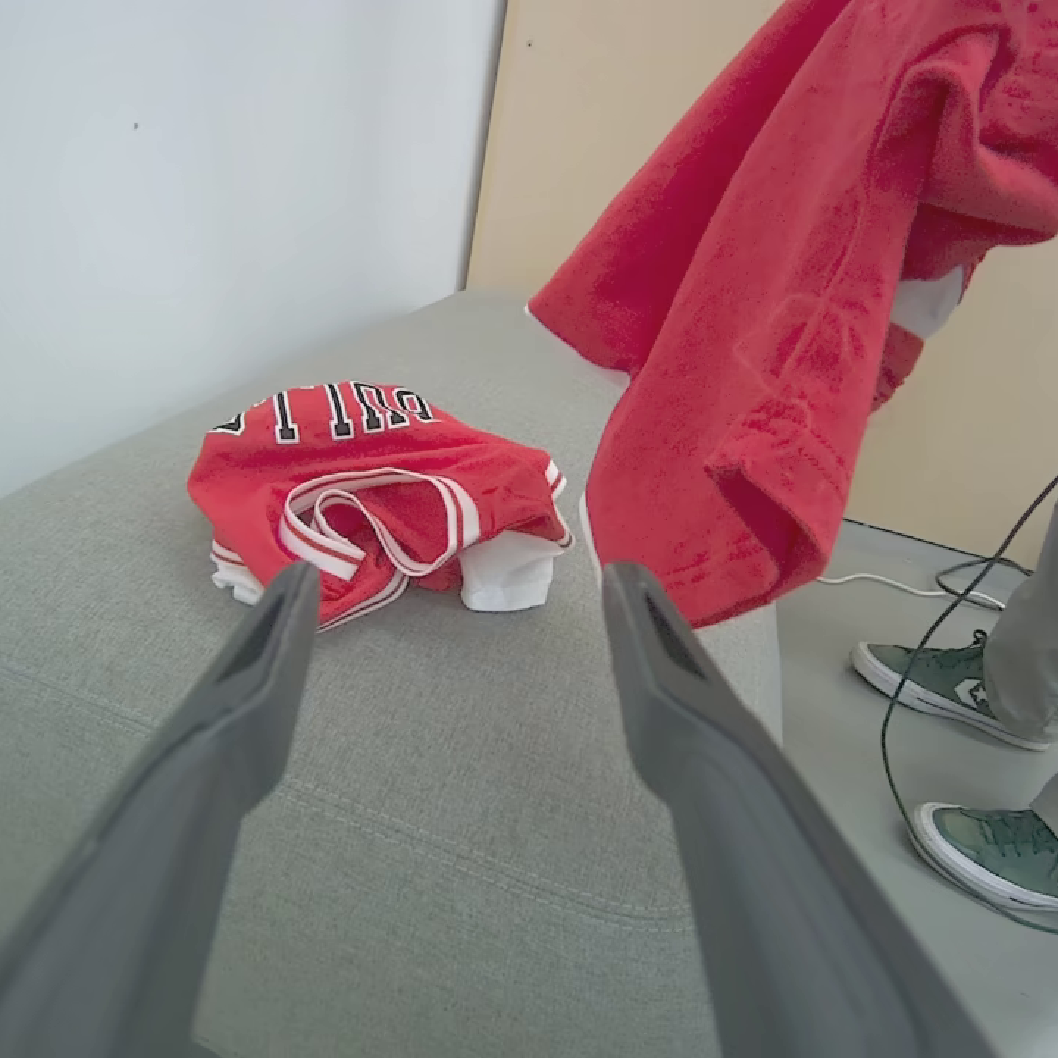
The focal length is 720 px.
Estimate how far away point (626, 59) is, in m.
1.233
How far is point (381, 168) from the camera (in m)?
1.043
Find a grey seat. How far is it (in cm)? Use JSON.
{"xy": [459, 916], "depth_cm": 31.2}
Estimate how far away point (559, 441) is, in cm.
62.1
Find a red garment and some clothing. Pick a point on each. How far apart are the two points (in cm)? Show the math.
Red garment: pixel (863, 159), depth ≈ 18.4 cm
Clothing: pixel (347, 482), depth ≈ 40.4 cm
Offset across the image ≈ 18.4 cm
Depth offset = 40.4 − 18.4 = 22.0 cm
Straight-line distance = √(offset across the image² + depth offset²) = √(18.4² + 22.0²) = 28.7 cm
